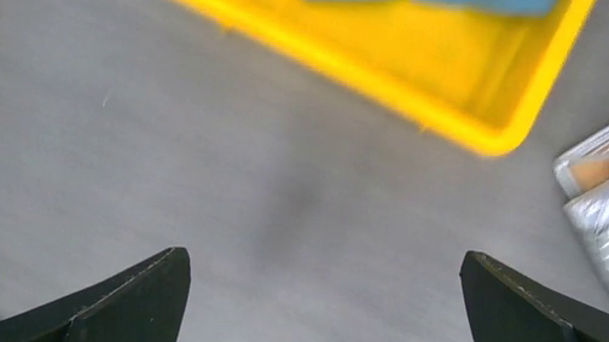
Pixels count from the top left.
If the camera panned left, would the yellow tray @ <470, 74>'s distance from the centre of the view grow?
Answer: Yes
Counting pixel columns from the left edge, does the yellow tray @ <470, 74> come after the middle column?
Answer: Yes
